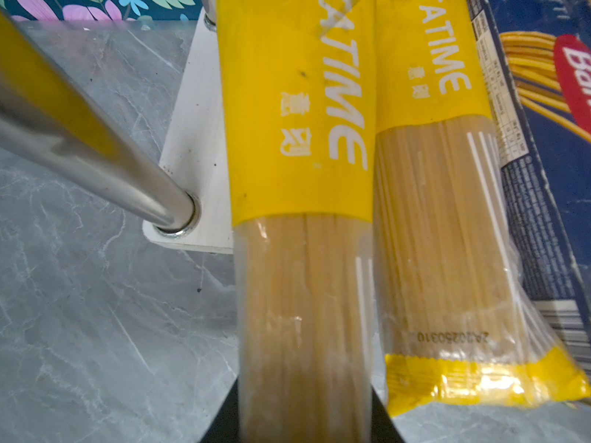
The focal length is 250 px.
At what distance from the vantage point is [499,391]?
0.300 ft

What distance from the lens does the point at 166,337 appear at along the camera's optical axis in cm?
20.0

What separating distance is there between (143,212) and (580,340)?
0.20m

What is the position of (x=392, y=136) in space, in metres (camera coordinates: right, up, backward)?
(0.053, 0.043, -0.133)

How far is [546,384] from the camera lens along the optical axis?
3.57 inches

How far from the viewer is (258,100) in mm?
77

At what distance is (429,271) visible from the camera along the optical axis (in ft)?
0.35

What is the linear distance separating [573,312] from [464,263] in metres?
0.05

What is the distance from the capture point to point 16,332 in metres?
0.21

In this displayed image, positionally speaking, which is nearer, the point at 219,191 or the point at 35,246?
the point at 219,191

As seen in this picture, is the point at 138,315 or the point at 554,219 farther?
the point at 138,315

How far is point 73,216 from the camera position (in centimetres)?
23.6

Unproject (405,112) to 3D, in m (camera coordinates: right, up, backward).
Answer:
(0.060, 0.056, -0.135)

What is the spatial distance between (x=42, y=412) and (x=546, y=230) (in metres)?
0.35

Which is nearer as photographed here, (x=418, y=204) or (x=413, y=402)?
(x=413, y=402)

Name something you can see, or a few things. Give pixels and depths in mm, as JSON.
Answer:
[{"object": "Barilla spaghetti box", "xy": [585, 153], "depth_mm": 113}]

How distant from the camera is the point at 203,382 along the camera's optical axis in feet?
0.62

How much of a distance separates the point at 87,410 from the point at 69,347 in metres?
0.05
